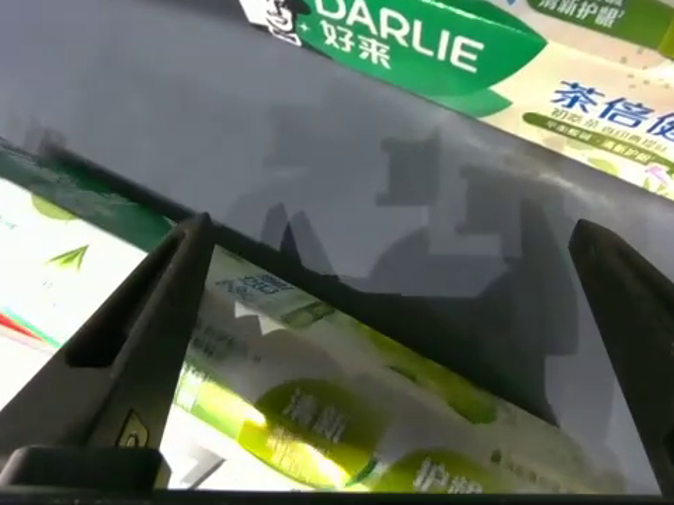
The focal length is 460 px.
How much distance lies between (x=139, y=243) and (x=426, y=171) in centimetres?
10.3

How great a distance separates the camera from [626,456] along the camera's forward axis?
151mm

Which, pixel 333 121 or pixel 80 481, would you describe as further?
pixel 333 121

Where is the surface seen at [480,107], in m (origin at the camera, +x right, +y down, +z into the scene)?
(0.052, -0.052, 0.165)

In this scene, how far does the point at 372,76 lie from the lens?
182mm

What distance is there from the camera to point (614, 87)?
128 millimetres

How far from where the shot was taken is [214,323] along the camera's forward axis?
4.97 inches

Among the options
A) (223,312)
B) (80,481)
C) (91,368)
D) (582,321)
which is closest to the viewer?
(80,481)

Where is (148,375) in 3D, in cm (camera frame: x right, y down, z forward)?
(-3.5, 2.3, 8.7)

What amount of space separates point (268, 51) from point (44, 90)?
0.329 ft

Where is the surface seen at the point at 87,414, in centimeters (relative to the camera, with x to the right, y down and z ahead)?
(-3.7, 2.4, 7.1)

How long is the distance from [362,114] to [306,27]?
0.038 meters

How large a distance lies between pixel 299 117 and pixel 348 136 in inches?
0.88

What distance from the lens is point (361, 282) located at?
0.172 meters

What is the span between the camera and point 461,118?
6.93 inches

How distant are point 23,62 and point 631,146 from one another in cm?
24.7

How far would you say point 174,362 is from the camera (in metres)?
0.101

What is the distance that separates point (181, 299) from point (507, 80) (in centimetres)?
11.8

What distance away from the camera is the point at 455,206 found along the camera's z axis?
0.559 feet

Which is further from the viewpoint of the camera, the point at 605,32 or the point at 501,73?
the point at 501,73

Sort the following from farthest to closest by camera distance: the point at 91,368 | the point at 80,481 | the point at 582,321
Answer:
the point at 582,321, the point at 91,368, the point at 80,481

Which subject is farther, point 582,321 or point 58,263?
point 582,321

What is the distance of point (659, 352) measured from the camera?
0.083 metres
